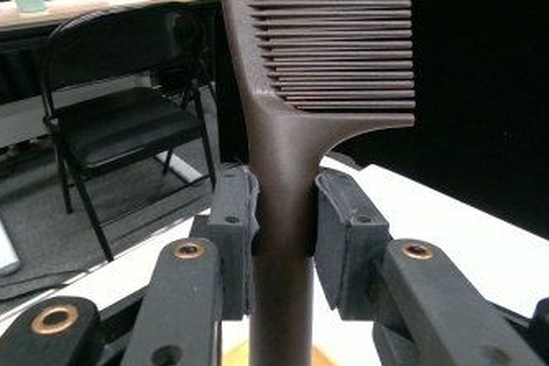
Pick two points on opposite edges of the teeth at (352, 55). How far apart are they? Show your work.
Actual span: about 4.2 cm
Endpoints: (263, 55), (411, 55)
Apparent span = 411 - 263 = 148 px
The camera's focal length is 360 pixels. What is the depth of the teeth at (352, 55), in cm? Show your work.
Depth = focal length * actual span / apparent span = 360 * 4.2 / 148 = 10.2 cm
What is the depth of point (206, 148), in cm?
118.5
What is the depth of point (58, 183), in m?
1.547
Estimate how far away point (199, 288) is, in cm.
6.3
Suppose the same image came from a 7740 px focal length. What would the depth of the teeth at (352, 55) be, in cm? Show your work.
Depth = focal length * actual span / apparent span = 7740 * 4.2 / 148 = 219.6 cm
